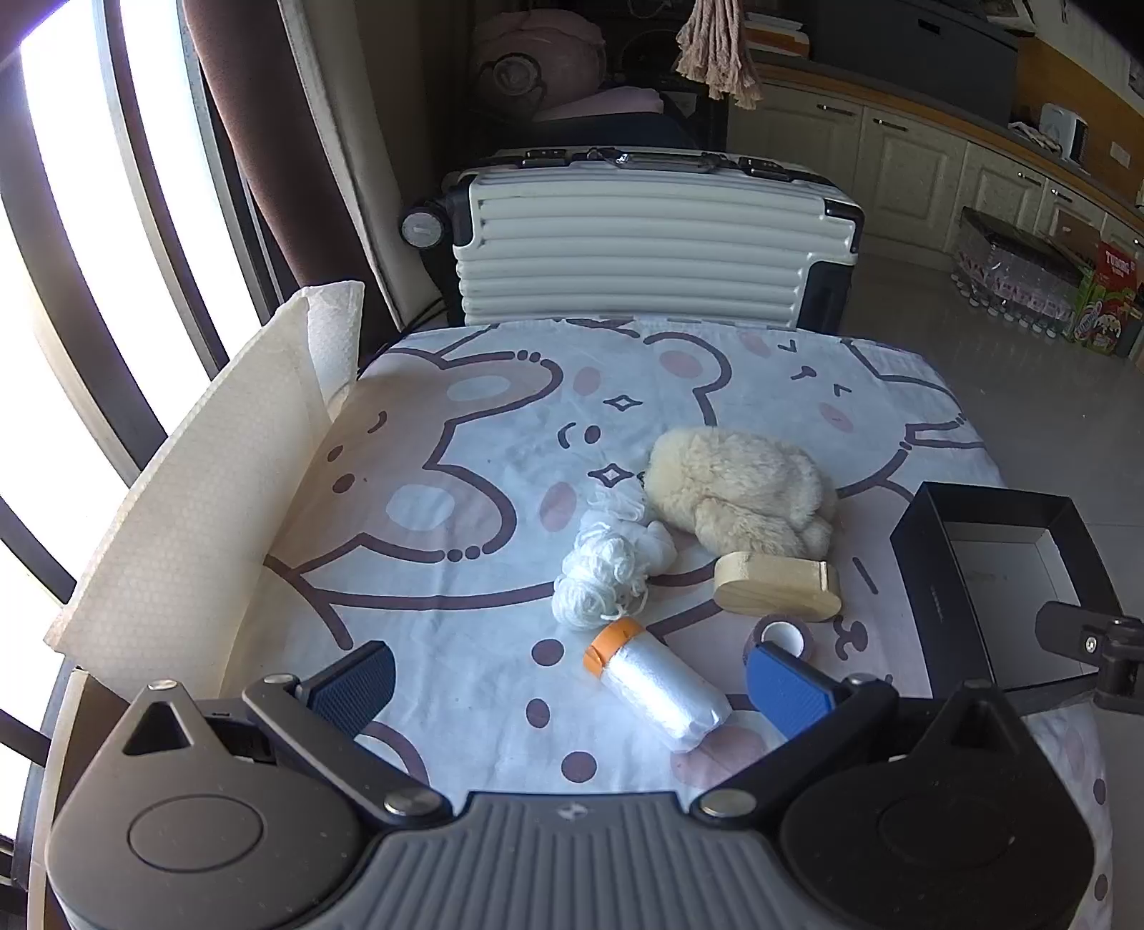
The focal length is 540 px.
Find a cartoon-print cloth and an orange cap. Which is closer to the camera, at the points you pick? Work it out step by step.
Cartoon-print cloth: at (465, 573), depth ≈ 39.9 cm
Orange cap: at (613, 645), depth ≈ 31.2 cm
Depths: 31.2 < 39.9
Closer: orange cap
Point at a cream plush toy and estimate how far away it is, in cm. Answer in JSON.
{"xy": [741, 501], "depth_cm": 35.6}
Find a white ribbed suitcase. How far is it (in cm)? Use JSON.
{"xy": [644, 237], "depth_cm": 52.9}
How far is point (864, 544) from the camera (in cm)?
39.5
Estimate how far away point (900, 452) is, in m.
0.462
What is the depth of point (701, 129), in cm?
104.1
